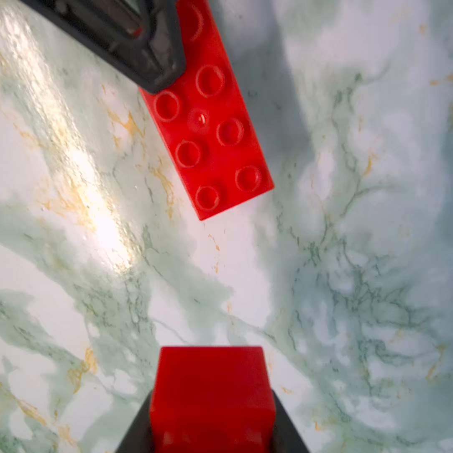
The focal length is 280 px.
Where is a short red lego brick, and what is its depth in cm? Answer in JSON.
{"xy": [199, 112], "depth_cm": 9.4}
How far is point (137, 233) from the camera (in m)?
0.155
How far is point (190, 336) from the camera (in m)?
0.176
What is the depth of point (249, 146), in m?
0.097
